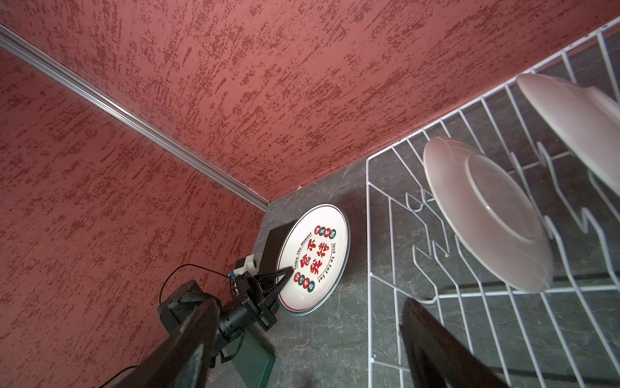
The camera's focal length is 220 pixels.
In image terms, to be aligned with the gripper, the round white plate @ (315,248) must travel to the left.
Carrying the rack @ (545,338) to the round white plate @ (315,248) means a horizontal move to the left in the frame.
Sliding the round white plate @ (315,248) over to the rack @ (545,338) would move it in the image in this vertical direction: down.
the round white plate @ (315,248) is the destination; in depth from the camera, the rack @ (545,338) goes farther
